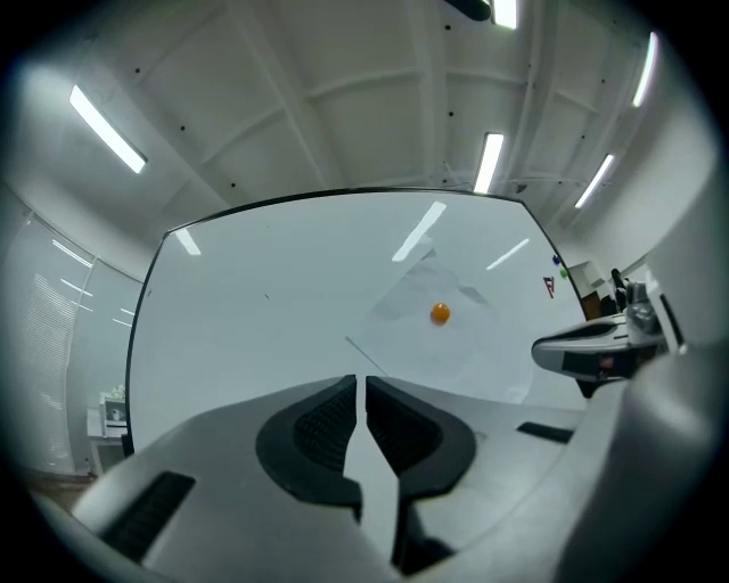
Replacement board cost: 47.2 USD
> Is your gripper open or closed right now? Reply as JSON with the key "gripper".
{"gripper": "open"}
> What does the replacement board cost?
47.2 USD
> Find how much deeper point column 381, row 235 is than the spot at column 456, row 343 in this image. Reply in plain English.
I'd say 9.5 cm.
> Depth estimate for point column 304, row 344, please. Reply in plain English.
Its depth is about 24.2 cm.
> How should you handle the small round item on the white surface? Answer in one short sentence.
Grip it gently from both sides so it doesn't roll away or get squashed.
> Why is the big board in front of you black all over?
It isn't; the board is white.
